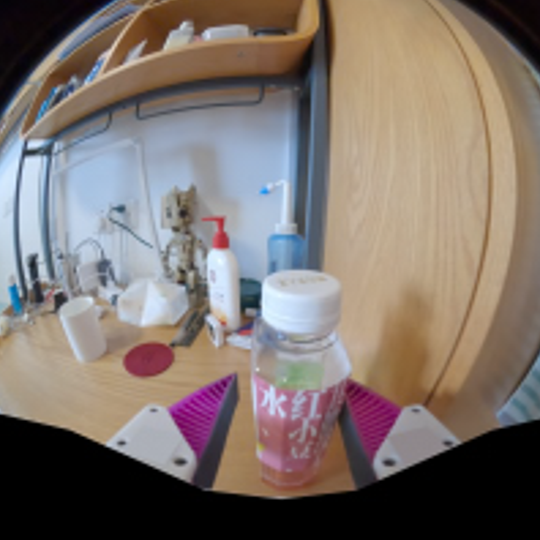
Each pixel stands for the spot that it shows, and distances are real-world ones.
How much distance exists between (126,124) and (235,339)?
649 millimetres

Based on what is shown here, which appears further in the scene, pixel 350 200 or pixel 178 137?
pixel 178 137

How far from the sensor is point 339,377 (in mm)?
101

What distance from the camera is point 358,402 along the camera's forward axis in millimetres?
109

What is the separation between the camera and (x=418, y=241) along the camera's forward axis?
151mm

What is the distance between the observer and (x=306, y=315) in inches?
3.89

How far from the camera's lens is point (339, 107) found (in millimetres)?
287

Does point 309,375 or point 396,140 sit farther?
point 396,140

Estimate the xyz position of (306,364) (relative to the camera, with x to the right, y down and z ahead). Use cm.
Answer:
(1.6, 4.2, 10.0)

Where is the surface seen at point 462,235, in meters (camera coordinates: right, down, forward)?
(0.113, -0.022, 0.105)

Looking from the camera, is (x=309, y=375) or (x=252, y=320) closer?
(x=309, y=375)

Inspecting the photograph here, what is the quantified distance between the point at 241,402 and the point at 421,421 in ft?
0.75

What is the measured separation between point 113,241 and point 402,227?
0.69m

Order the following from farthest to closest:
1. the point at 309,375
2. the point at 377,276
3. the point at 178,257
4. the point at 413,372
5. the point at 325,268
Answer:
1. the point at 178,257
2. the point at 325,268
3. the point at 377,276
4. the point at 413,372
5. the point at 309,375

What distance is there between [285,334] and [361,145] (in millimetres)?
240

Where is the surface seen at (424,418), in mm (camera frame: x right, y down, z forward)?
(71, 68, 76)

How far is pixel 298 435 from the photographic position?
105 mm

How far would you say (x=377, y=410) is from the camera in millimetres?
97

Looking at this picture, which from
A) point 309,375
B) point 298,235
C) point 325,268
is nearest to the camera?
point 309,375

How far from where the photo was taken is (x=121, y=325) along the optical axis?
1.318 ft

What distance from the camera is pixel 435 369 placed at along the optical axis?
4.79 inches

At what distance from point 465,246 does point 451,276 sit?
0.02 meters
